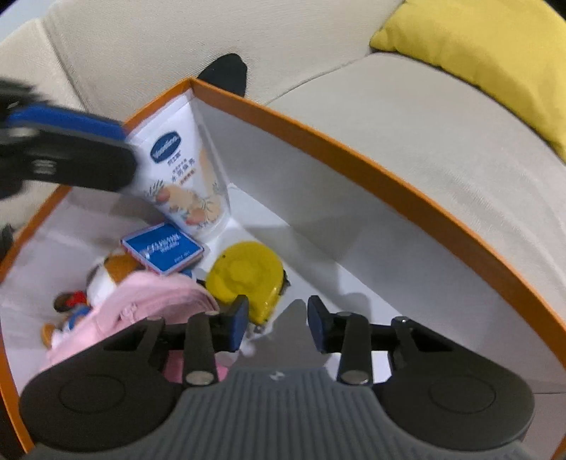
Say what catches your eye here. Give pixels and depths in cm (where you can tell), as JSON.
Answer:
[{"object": "white lotion tube", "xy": [184, 176], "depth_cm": 17.1}, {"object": "orange-rimmed white box", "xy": [353, 166]}, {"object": "yellow tape measure", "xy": [247, 279], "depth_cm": 16.4}, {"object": "pink pouch", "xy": [148, 308]}, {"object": "small blue box", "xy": [163, 247], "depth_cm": 17.3}]

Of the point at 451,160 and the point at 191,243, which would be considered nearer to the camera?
the point at 191,243

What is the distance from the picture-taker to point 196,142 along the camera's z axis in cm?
17.1

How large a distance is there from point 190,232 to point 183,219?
14 mm

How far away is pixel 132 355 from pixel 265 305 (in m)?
0.103

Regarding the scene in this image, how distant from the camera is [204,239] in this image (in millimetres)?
208

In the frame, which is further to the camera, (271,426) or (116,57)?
(116,57)

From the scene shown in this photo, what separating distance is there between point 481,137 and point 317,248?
26.8 centimetres

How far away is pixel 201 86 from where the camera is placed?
141 mm

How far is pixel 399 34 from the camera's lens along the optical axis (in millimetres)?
337

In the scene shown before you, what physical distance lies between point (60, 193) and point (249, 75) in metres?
0.290

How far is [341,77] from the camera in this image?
0.350m

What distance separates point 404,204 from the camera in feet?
0.318

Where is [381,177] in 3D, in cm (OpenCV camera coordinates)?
(4.0, -2.5, 9.7)

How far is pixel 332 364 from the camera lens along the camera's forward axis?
0.159m

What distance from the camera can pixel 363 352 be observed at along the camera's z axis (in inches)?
2.64

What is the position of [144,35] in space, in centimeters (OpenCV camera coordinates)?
(-15.8, -24.3, 21.2)
